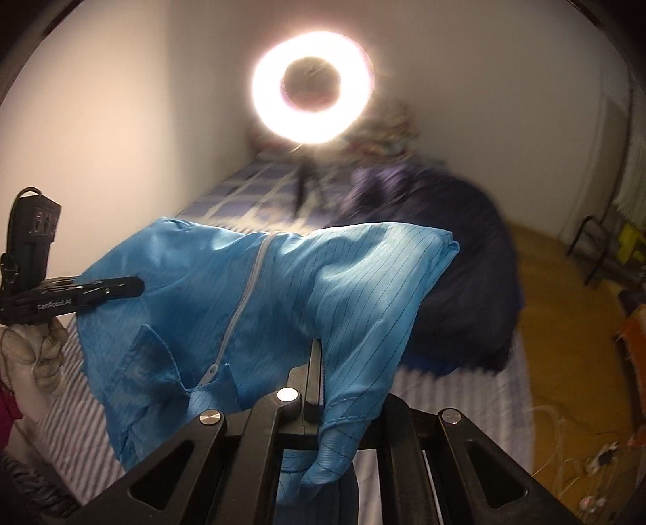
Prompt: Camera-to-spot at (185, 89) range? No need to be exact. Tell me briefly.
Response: Around 555 millimetres.

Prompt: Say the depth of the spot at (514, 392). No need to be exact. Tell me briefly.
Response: About 285 millimetres.

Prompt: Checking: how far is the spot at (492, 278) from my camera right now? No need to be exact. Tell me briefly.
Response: I'd say 289 millimetres.

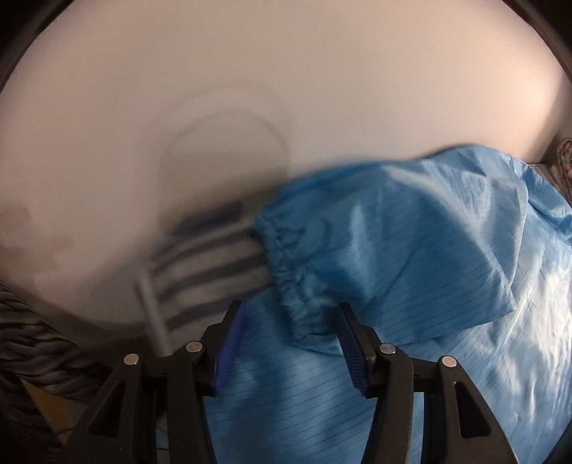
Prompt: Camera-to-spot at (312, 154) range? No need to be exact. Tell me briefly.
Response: Around 188 millimetres.

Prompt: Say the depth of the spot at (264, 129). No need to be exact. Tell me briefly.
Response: About 152 millimetres.

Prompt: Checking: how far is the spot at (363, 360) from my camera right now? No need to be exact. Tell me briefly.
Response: I'd say 69 millimetres.

